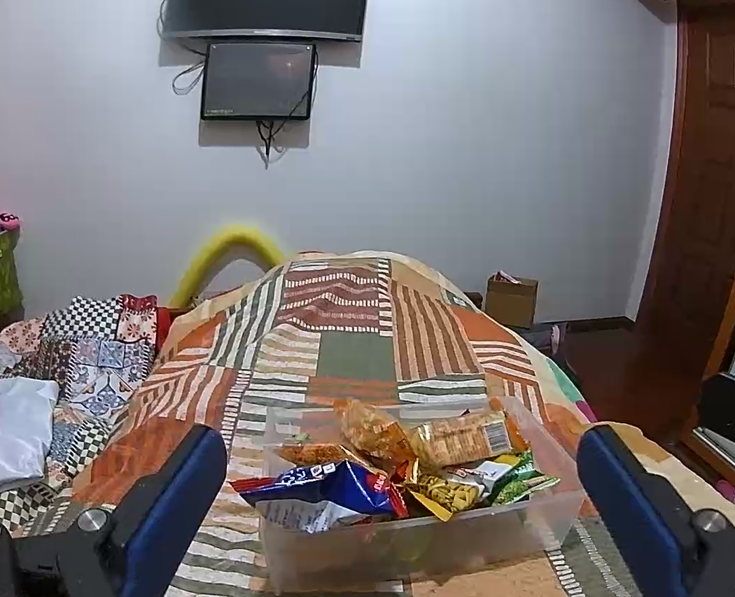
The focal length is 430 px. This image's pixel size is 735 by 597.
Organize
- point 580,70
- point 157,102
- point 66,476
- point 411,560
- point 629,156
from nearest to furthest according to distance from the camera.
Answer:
point 411,560
point 66,476
point 157,102
point 580,70
point 629,156

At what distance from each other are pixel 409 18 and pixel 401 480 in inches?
66.20

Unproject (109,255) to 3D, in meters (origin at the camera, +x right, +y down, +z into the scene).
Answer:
(-1.030, -0.175, 1.486)

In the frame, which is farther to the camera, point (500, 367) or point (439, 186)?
point (439, 186)

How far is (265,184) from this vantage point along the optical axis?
1558 millimetres

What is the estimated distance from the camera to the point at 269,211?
1.597 m

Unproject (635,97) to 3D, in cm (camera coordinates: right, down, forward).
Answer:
(137.9, -107.6, 176.0)

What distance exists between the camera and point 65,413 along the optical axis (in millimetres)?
659

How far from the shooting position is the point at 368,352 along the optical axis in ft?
2.064

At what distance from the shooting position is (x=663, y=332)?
6.300 ft

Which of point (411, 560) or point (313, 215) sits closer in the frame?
point (411, 560)

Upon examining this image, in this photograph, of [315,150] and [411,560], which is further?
[315,150]

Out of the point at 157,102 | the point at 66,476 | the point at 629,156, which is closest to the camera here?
the point at 66,476

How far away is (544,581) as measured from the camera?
267mm

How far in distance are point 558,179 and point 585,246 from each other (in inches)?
16.26

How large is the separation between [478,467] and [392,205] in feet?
4.896

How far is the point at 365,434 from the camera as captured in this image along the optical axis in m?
0.327

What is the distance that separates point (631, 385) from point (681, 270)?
691mm

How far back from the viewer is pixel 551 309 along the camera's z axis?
2.102 m

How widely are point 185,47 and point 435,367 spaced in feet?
4.773

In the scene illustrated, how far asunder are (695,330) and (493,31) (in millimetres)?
1719

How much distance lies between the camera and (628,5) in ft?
5.121

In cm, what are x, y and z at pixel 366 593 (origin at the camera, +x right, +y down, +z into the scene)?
(-0.5, 22.1, 26.8)
